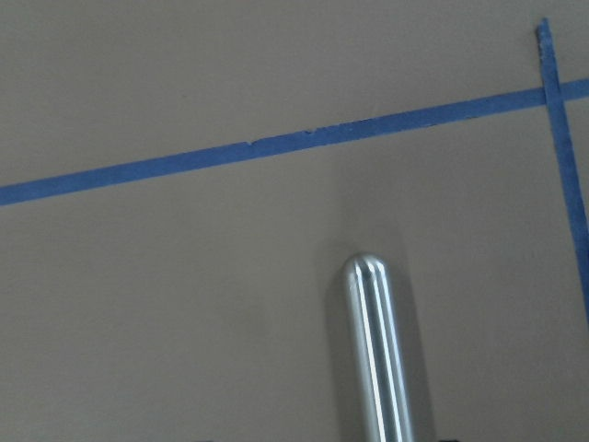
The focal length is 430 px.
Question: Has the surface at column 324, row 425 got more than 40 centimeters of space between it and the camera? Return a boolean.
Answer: false

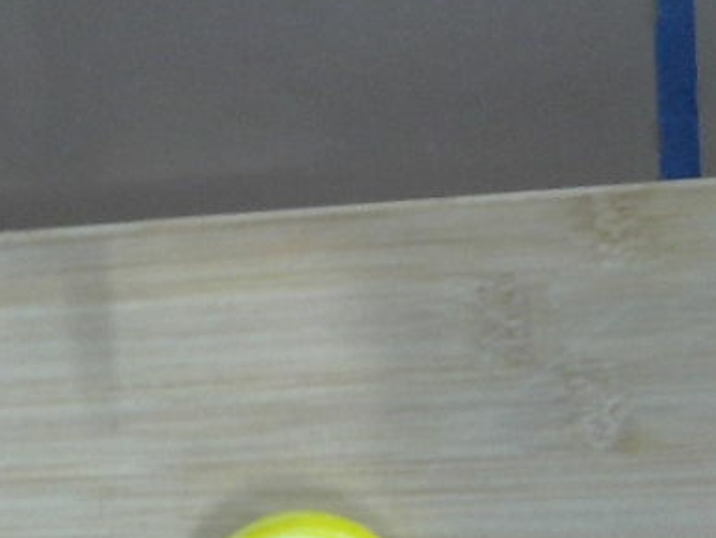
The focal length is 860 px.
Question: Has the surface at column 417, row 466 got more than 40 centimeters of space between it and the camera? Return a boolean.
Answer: false

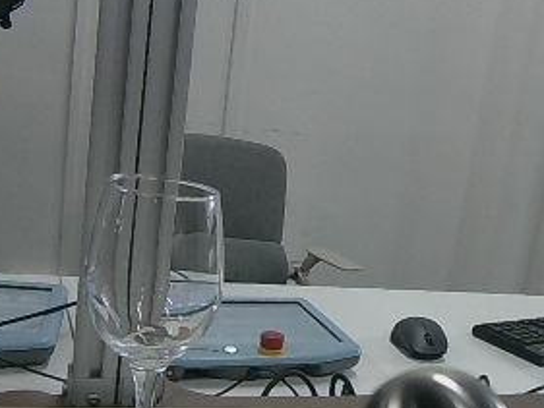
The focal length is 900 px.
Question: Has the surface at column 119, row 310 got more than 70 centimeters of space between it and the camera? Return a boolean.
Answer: false

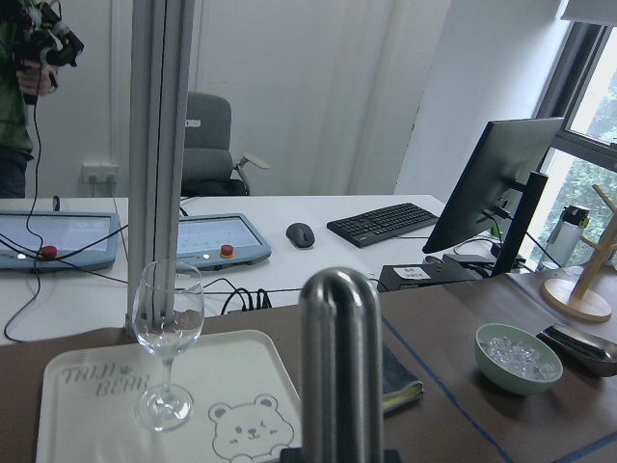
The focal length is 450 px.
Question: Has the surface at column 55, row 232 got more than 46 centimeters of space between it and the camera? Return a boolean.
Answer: true

